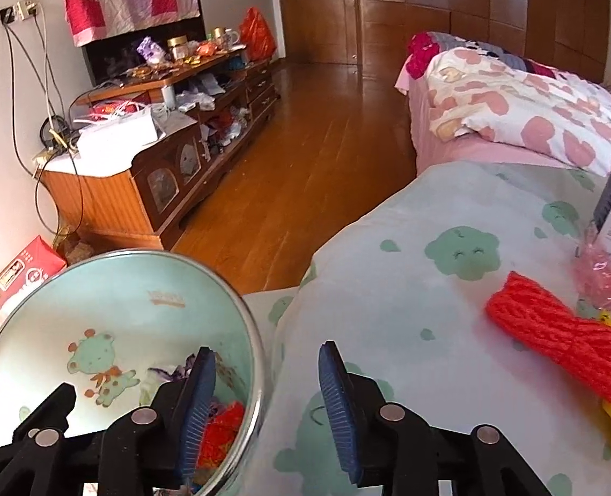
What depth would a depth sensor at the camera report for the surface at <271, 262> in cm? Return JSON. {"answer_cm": 108.9}
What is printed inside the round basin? It has green and orange cartoon animal figures printed inside it.
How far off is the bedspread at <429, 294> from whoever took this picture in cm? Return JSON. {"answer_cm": 18.8}
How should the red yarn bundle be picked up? Gently, around its middle
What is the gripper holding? Nothing
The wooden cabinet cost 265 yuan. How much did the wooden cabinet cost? 265 yuan
